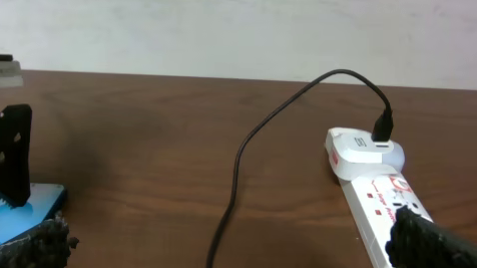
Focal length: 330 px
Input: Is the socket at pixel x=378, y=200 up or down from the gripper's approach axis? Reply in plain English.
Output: For pointing at the socket at pixel x=378, y=200, the required vertical shift in the gripper's own frame is down.
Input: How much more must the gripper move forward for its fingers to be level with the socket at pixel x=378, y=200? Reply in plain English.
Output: The gripper's remaining advance to be level with the socket at pixel x=378, y=200 is 0.181 meters.
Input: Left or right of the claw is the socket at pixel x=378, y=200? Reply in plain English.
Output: Measured against the claw, the socket at pixel x=378, y=200 lies right.
